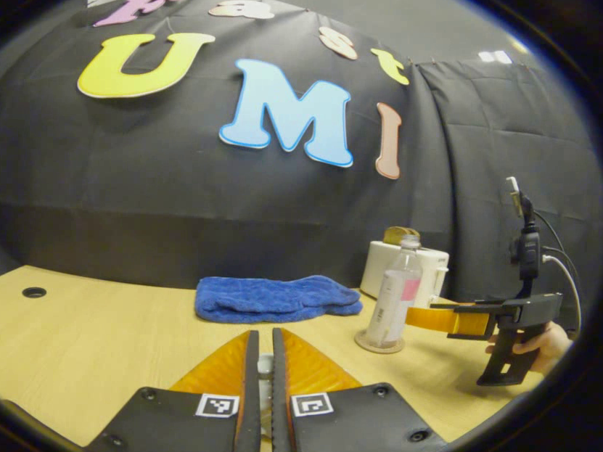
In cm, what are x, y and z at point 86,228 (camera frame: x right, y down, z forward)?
(-48.0, 0.4, 35.7)

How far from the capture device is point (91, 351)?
15.6cm

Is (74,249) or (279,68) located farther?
(279,68)

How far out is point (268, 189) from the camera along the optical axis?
0.544 m

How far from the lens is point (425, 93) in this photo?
31.32 inches

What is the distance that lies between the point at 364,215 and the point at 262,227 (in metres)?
0.319

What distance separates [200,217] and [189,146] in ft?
0.616

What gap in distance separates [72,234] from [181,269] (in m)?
0.298

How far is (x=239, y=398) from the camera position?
0.062 metres

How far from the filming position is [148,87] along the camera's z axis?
36.5 cm

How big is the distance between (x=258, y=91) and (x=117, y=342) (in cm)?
68.0

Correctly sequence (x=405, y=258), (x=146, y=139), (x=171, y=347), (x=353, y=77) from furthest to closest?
1. (x=353, y=77)
2. (x=146, y=139)
3. (x=405, y=258)
4. (x=171, y=347)

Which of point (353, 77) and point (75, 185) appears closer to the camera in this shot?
point (75, 185)

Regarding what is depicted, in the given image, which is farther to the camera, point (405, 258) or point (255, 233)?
point (255, 233)

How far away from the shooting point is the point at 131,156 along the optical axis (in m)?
0.394

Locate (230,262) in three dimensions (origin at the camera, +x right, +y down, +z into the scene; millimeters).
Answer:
(-166, 97, 520)

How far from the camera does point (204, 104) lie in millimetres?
454

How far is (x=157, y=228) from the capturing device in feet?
1.442

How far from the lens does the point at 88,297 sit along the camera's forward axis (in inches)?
11.16

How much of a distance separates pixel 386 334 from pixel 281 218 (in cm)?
37.9

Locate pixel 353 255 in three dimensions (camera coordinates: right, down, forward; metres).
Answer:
(0.156, 0.096, 0.677)

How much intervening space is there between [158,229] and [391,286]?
0.475m

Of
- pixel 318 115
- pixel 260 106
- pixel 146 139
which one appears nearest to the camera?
pixel 146 139
